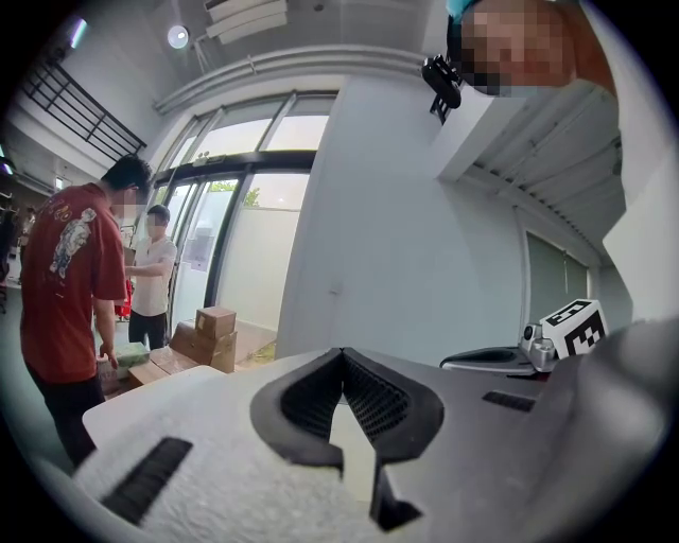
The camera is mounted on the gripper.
The depth of the point at 414,292 is 3.6 ft.
From the lens, the point at 353,145 is about 4.4 ft away.
Measured point to point, the point at 488,240 and the point at 284,273 are 6.4 ft apart.
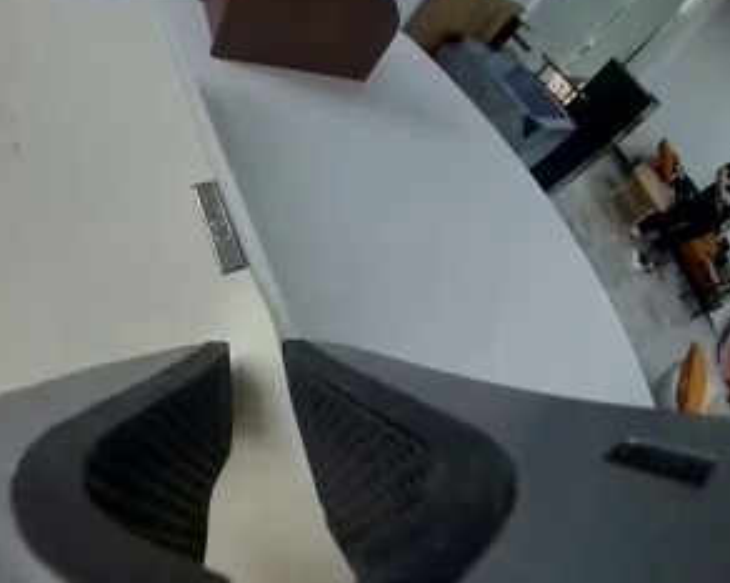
The depth of the point at 203,48 is 0.7 ft.
From the lens, the point at 256,8 is about 0.7 ft away.
Measured point to point, the point at 203,48 and the point at 256,8 are 0.2 ft apart.
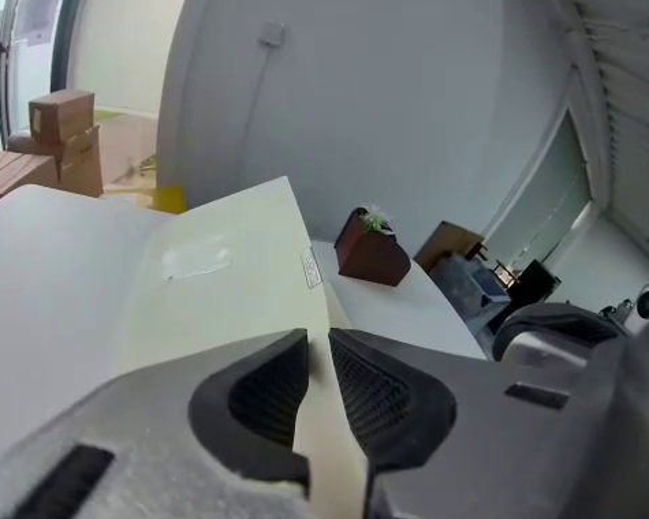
The depth of the point at 444,174 is 3.4 ft.
From the lens, the point at 431,135 is about 2.8 ft away.
Measured point to point, the point at 431,135 and the point at 477,226 are 3.1 ft apart.
